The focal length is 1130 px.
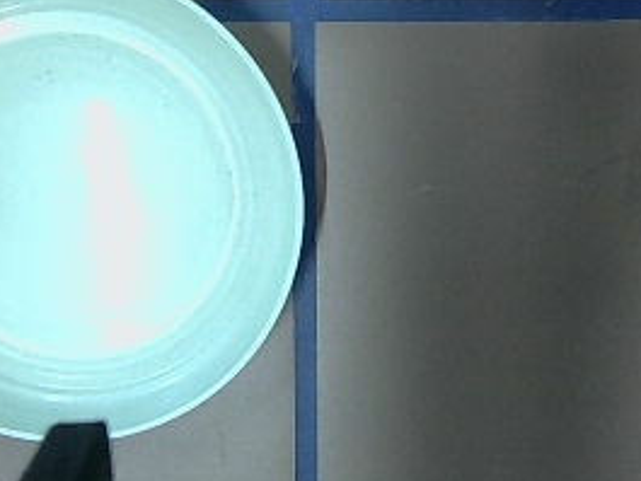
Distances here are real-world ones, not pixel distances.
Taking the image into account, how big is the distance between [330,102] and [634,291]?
0.150m

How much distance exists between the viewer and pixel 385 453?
49.7cm

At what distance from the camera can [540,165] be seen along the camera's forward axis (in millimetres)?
463

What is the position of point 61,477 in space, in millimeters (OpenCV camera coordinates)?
(-29, 27, 131)

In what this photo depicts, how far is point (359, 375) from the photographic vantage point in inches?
19.25

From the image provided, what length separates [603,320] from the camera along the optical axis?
0.477 m

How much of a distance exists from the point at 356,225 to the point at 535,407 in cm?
11.1

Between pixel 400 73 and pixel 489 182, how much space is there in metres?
0.058

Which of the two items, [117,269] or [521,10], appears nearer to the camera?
[521,10]

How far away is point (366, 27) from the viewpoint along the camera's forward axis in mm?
454

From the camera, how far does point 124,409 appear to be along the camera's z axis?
480mm

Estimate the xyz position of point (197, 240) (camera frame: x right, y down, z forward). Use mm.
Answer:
(-51, 0, 473)

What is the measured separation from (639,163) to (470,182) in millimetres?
70

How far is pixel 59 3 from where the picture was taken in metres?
0.450

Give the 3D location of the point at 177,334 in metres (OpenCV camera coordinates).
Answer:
(-0.060, 0.039, 0.480)

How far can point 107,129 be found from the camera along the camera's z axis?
0.465m

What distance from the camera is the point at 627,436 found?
1.602ft

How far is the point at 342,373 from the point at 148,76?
0.491ft

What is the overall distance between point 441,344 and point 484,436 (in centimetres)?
4.6
